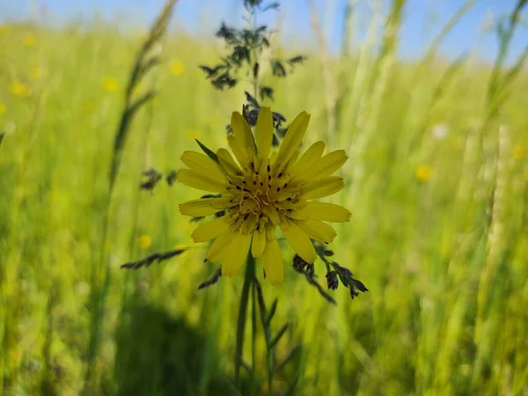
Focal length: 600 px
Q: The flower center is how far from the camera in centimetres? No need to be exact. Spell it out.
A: sixteen centimetres
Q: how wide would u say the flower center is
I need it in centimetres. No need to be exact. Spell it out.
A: two centimetres
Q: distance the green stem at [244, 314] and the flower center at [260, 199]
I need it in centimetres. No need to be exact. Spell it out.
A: three centimetres
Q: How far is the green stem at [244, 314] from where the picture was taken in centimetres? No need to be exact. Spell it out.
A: sixteen centimetres
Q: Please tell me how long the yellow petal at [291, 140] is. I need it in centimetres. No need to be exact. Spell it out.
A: two centimetres
